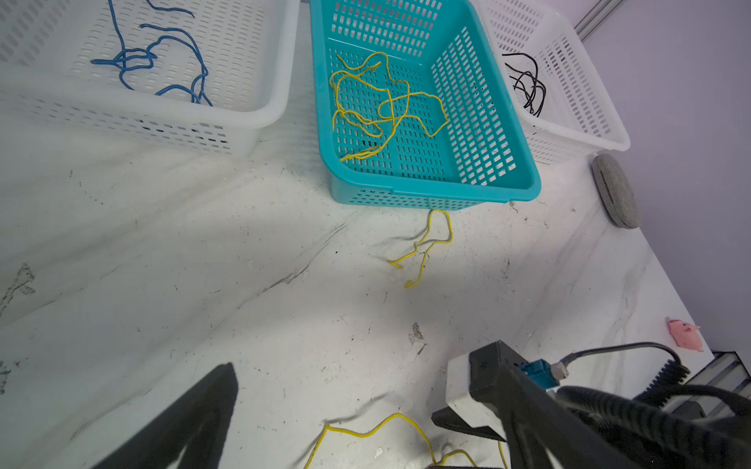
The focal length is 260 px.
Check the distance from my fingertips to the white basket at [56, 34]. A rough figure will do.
approximately 44 cm
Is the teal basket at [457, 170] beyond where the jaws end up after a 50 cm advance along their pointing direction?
no
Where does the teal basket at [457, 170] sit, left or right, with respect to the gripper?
right
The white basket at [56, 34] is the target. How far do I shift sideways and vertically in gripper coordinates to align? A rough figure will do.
32 cm left, 13 cm up
